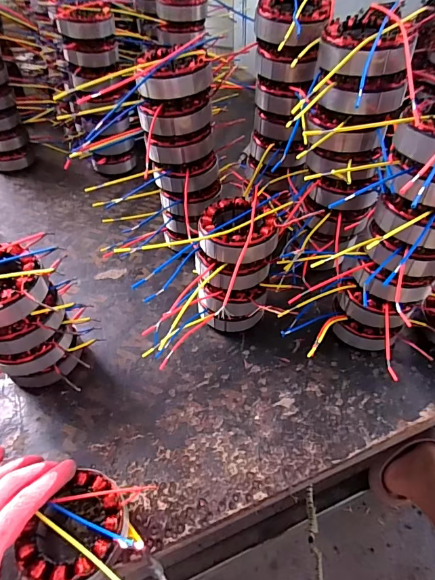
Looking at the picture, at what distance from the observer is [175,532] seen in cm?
34.1

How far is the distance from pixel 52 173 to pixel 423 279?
0.689m

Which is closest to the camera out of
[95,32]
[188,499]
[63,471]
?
[63,471]

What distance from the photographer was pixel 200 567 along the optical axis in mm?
654

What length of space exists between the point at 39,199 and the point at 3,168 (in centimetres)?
12.8

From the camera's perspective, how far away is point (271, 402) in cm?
42.6

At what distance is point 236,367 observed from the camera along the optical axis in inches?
17.95

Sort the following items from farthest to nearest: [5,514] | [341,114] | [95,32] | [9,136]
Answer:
[9,136] → [95,32] → [341,114] → [5,514]

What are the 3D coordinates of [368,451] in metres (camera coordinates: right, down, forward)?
(0.156, 0.167, 0.392)

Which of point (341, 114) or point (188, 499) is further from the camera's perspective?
point (341, 114)

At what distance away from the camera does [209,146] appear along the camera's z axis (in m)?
0.495

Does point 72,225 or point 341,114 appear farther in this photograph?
point 72,225

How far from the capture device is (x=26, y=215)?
66.5 cm

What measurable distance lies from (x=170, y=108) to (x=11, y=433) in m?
0.394

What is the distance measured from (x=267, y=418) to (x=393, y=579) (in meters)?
0.617

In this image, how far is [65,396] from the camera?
0.429 meters

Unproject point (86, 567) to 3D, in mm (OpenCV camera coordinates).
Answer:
(-101, 215, 294)

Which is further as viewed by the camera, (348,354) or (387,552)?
(387,552)

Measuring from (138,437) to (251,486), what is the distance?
12.5cm

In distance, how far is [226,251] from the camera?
1.355 ft

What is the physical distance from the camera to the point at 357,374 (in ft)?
1.469

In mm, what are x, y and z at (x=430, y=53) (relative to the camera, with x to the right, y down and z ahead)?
(396, -439, 705)

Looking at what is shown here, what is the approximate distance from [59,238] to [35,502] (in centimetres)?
42.6
